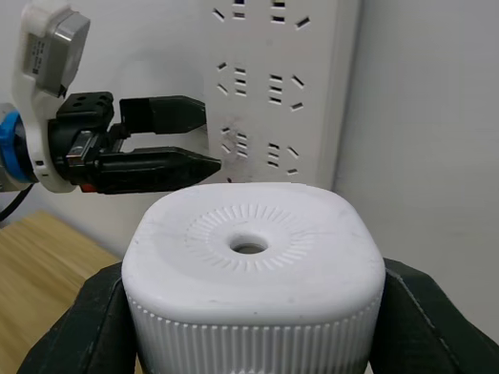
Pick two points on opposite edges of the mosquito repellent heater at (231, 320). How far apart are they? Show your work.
Physical size ≈ 4.9 cm
Edges: (133, 320), (377, 320)
Size in pixels = 377 − 133 = 244 px
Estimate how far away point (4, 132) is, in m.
0.232
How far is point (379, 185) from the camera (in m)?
0.241
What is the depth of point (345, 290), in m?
0.068
